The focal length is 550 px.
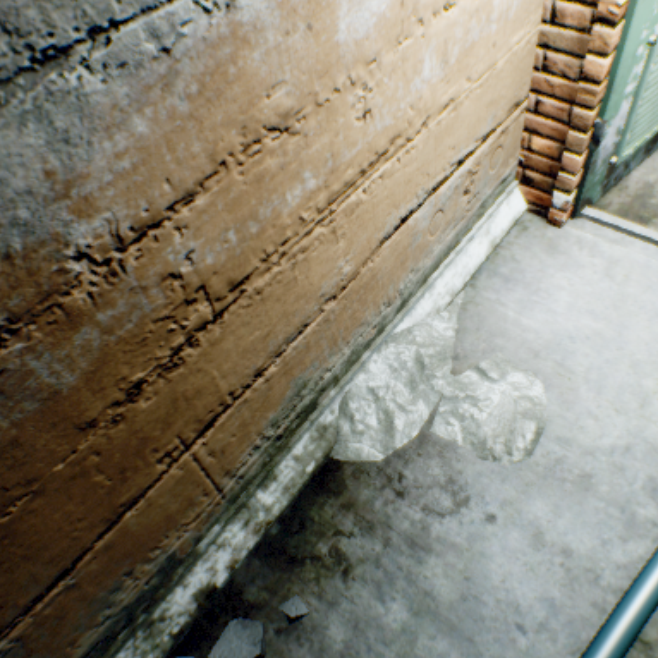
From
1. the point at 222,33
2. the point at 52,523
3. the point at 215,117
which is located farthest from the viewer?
the point at 52,523

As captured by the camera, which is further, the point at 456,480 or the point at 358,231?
the point at 456,480

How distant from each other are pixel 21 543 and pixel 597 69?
243 centimetres

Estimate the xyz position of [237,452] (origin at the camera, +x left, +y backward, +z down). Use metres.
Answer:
(0.28, -1.79, 0.39)

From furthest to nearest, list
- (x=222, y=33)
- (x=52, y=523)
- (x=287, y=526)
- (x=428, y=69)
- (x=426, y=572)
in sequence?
1. (x=287, y=526)
2. (x=426, y=572)
3. (x=428, y=69)
4. (x=52, y=523)
5. (x=222, y=33)

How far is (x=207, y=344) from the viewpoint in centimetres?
144

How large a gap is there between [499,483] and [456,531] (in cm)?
25

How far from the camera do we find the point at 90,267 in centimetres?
108

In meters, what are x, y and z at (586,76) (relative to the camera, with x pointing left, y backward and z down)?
(-1.06, -2.14, -1.03)

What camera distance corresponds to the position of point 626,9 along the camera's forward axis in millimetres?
1969

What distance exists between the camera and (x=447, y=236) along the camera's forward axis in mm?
2376

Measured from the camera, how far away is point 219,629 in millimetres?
1840

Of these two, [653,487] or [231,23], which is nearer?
[231,23]

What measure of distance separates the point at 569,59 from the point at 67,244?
2082mm

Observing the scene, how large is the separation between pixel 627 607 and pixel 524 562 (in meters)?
0.34

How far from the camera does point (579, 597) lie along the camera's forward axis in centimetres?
171

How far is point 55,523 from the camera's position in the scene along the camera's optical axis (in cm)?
130

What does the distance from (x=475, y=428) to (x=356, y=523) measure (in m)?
0.58

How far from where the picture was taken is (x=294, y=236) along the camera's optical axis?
1520 millimetres

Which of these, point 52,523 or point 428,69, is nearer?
point 52,523

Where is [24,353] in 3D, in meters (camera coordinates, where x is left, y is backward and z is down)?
(0.53, -1.06, 0.04)

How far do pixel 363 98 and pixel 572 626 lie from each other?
5.65 feet

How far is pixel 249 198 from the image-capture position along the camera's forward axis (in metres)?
1.32
